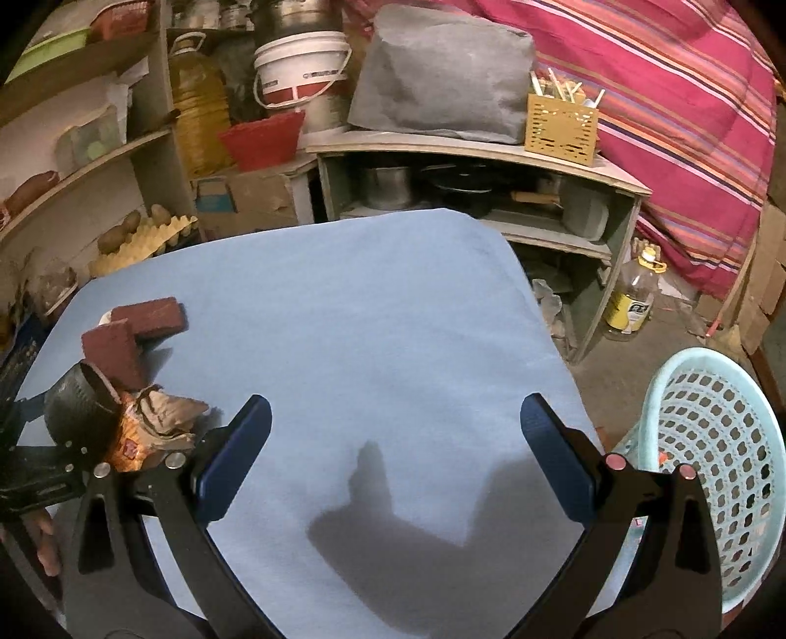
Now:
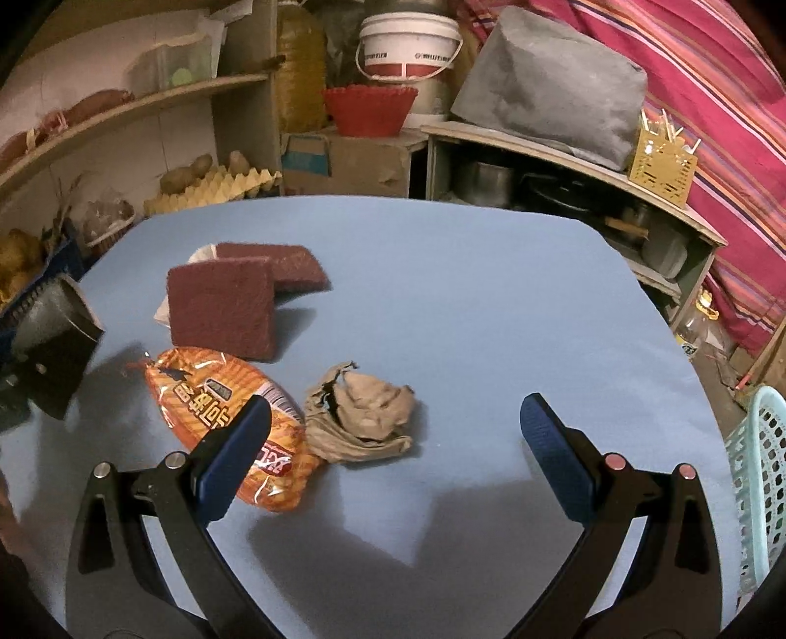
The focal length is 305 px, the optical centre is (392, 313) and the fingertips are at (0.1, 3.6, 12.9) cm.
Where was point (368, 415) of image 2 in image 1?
[155, 418]
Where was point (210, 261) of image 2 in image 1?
[99, 327]
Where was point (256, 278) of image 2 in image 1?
[120, 335]
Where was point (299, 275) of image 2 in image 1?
[161, 323]
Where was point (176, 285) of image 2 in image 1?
[87, 347]
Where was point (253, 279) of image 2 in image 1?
[119, 336]
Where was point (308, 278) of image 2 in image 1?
[168, 324]
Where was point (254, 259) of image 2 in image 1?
[120, 321]
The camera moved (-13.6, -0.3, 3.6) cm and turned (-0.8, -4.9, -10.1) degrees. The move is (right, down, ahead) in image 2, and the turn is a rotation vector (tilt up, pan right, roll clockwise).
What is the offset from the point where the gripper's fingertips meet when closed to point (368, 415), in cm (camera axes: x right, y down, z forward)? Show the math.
Same point in image 1: (155, 418)
Lens distortion: too large to triangulate
Depth ≈ 11.8 cm
Right of the camera ≈ -1.0 cm
Down from the camera ≈ 4.2 cm
From the fingertips = (right, down, depth) − fingertips = (-1.0, 4.2, 11.8) − (0.1, 3.6, 12.9) = (-1.1, 0.6, -1.1) cm
Would the fingertips close on that exact spot? yes
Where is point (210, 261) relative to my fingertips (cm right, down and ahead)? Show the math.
Same point in image 1: (99, 327)
Lens distortion: too large to triangulate
Depth ≈ 16.7 cm
Right of the camera ≈ -11.7 cm
Down from the camera ≈ -3.3 cm
From the fingertips = (right, down, depth) − fingertips = (-11.7, -3.3, 16.7) − (0.1, 3.6, 12.9) = (-11.8, -6.9, 3.8) cm
Would the fingertips close on that exact spot? no
